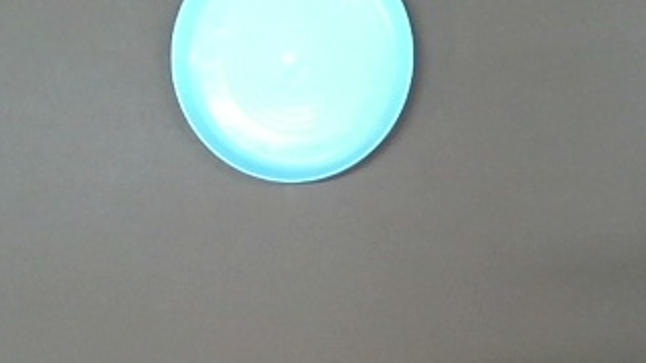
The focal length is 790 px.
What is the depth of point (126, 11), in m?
0.614
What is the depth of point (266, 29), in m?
0.602
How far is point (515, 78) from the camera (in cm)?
60.0
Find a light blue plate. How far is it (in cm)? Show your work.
Pixel: (290, 39)
Opposite edges: (173, 56), (412, 56)
Apparent span = 412 - 173 = 239 px
Physical span ~ 18.3 cm
Depth = focal length * physical span / apparent span = 790 * 18.3 / 239 = 60.5 cm
